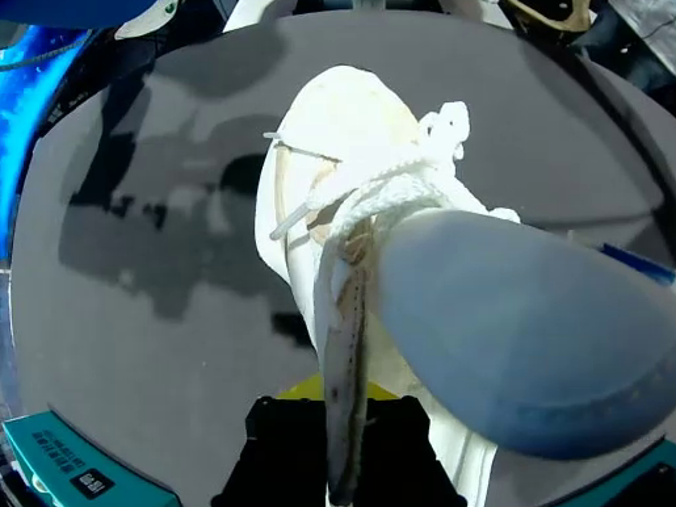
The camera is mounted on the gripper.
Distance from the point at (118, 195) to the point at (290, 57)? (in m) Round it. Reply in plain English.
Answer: Around 0.26 meters, point to point.
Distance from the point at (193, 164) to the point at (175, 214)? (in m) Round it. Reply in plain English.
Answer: Around 0.05 meters, point to point.
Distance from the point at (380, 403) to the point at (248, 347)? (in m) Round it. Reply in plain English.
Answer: Around 0.16 meters, point to point.
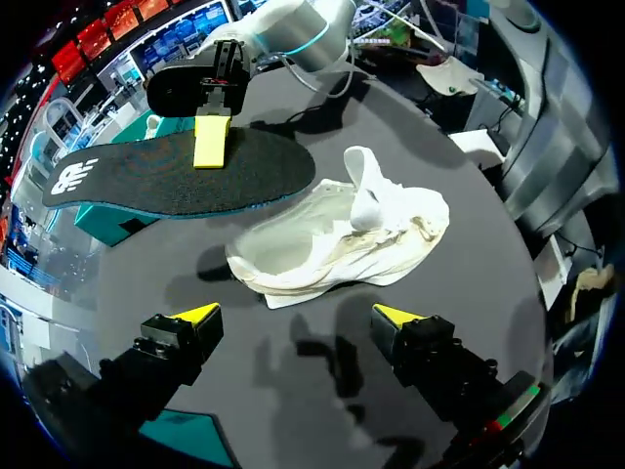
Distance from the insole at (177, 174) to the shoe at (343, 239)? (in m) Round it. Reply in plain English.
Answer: Around 0.14 meters, point to point.
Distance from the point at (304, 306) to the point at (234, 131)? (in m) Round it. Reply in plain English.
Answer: Around 0.22 meters, point to point.
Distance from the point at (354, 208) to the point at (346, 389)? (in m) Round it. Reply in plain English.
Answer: Around 0.22 meters, point to point.
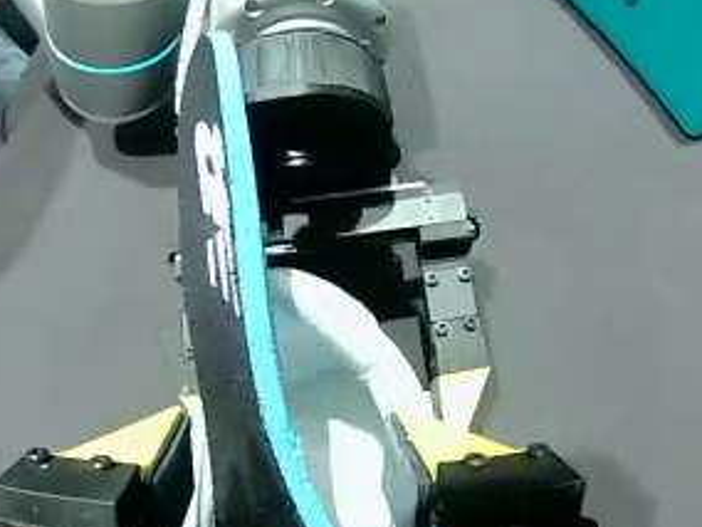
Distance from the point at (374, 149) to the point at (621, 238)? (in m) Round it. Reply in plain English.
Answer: Around 0.16 meters, point to point.
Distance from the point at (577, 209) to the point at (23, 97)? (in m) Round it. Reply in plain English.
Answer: Around 0.60 meters, point to point.
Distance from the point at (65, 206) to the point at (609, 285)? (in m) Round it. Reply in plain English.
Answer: Around 0.39 meters, point to point.
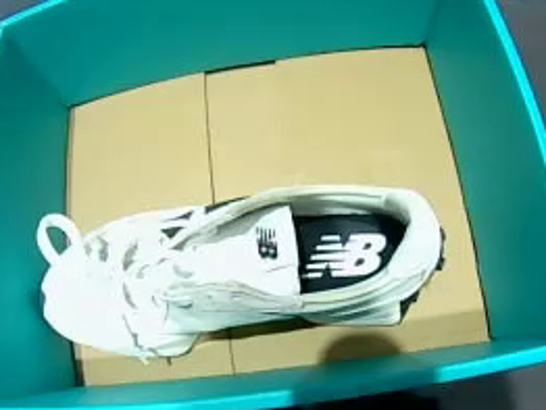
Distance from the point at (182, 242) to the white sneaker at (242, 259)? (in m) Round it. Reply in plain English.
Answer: Around 0.04 meters, point to point.
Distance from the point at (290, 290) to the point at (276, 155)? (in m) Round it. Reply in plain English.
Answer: Around 0.16 meters, point to point.
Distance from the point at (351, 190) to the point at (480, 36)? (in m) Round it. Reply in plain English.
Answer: Around 0.15 meters, point to point.
